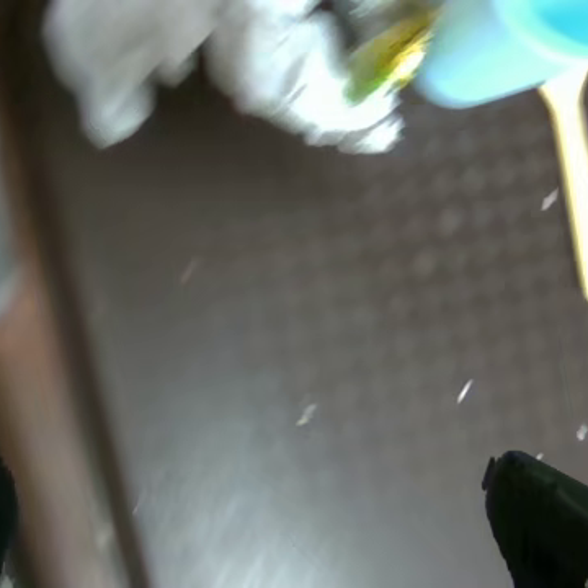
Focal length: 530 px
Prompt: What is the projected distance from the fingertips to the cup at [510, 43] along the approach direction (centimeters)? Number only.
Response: 13.4

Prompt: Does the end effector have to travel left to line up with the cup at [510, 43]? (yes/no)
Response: no

